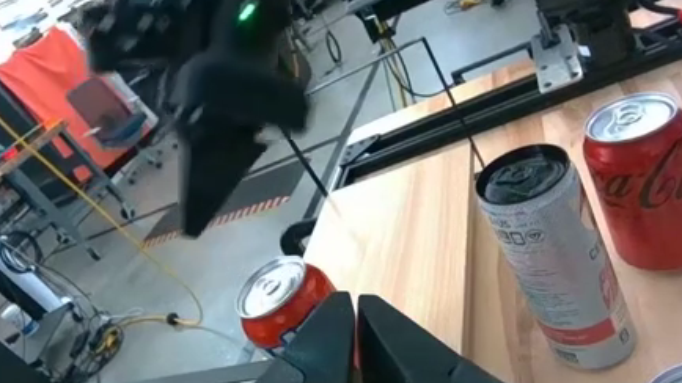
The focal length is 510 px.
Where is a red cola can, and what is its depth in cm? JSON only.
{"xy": [651, 182], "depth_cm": 33.0}
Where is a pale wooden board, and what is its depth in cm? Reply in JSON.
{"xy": [406, 237], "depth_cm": 51.3}
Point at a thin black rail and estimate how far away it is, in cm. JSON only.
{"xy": [429, 134], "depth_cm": 72.2}
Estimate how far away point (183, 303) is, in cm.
280.7
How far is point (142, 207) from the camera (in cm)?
455.8
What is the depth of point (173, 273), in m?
3.171
